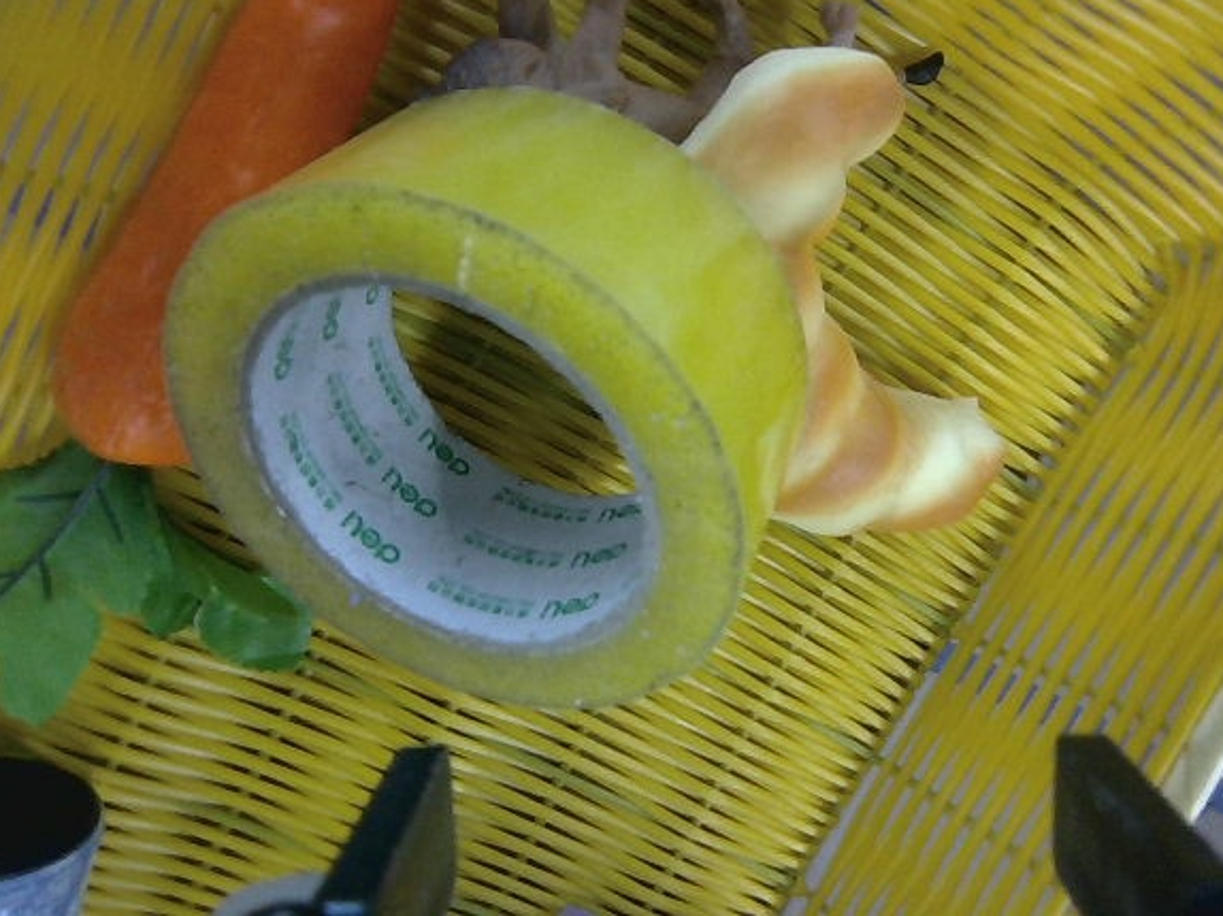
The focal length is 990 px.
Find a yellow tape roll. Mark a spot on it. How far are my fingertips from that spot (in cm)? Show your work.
Where the fingertips would meet: pixel (746, 761), depth: about 16.0 cm
Yellow tape roll: pixel (525, 207), depth: about 14.9 cm
Forward = object depth - fingertip depth = 14.9 - 16.0 = -1.1 cm
Right of the fingertips: about -3.4 cm
Down from the fingertips: about -8.7 cm
Total distance = sqrt(forward^2 + right^2 + down^2) = sqrt((-1.1)^2 + (-3.4)^2 + (-8.7)^2) = 9.4 cm
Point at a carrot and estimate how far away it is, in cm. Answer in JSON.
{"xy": [282, 90], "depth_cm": 20.0}
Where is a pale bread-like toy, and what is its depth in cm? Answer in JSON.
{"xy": [889, 459], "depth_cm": 22.6}
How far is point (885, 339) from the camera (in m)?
0.26
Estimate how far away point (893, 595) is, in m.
0.27
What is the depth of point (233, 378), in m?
0.18
